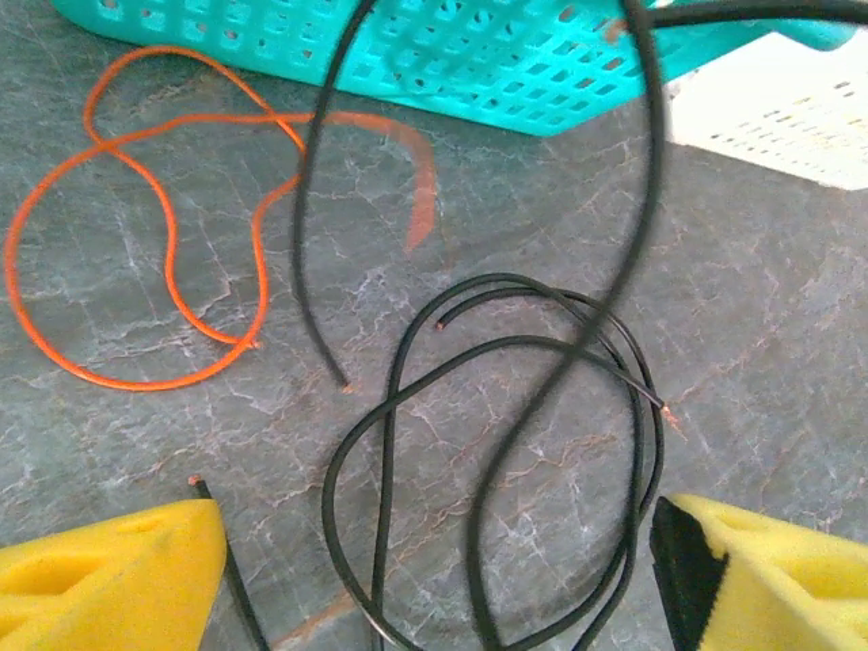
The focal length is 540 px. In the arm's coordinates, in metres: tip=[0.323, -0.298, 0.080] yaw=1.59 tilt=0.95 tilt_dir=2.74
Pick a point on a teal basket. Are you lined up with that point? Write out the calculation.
Teal basket: at (529, 67)
Where the gripper would land if lowered vertically: (326, 530)
Gap right in the image ≈ 0.045 m
Gap up in the image ≈ 0.143 m
Image right, in the arm's axes = (cos(yaw), sin(yaw)) = (cos(1.59), sin(1.59)) = (-0.019, 1.000)
Image up, in the arm's axes = (-sin(yaw), cos(yaw)) = (-1.000, -0.019)
Move = gap right × image right + gap up × image up = 0.045 × (-0.019, 1.000) + 0.143 × (-1.000, -0.019) = (-0.144, 0.042) m
Target = tip + move = (0.323, -0.298) + (-0.144, 0.042) = (0.179, -0.256) m
Length of the move = √((-0.144)² + 0.042²) = 0.150 m
Lined up (within 0.02 m)? 0.150 ≥ 0.02, so no
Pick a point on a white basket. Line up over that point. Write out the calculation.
White basket: at (779, 105)
Where the gripper would land if lowered vertically: (326, 530)
Gap right in the image ≈ 0.179 m
Gap up in the image ≈ 0.178 m
Image right, in the arm's axes = (cos(yaw), sin(yaw)) = (cos(1.59), sin(1.59)) = (-0.019, 1.000)
Image up, in the arm's axes = (-sin(yaw), cos(yaw)) = (-1.000, -0.019)
Move = gap right × image right + gap up × image up = 0.179 × (-0.019, 1.000) + 0.178 × (-1.000, -0.019) = (-0.181, 0.176) m
Target = tip + move = (0.323, -0.298) + (-0.181, 0.176) = (0.142, -0.122) m
Length of the move = √((-0.181)² + 0.176²) = 0.252 m
Lined up already (within 0.02 m)? 0.252 ≥ 0.02, so no
